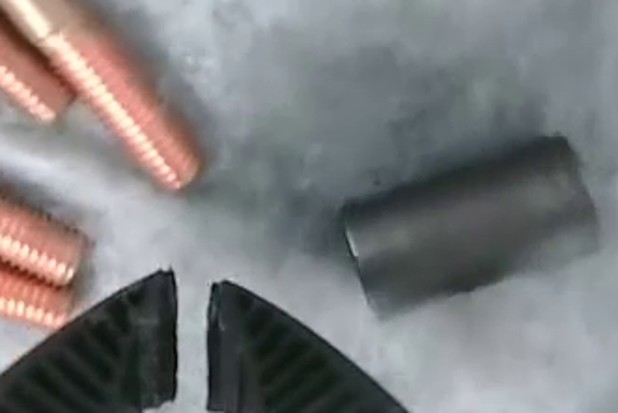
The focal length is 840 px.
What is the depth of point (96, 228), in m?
0.138
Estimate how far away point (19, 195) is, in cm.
13.6
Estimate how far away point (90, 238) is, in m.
0.139
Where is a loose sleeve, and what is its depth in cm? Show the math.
Location: (467, 219)
Edges: (353, 259), (584, 186)
Size in pixels = sqrt((584 - 353)^2 + (259 - 186)^2) = 242 px
Actual size ≈ 3.5 cm
Depth = focal length * actual size / size in pixels = 840 * 3.5 / 242 = 12.1 cm
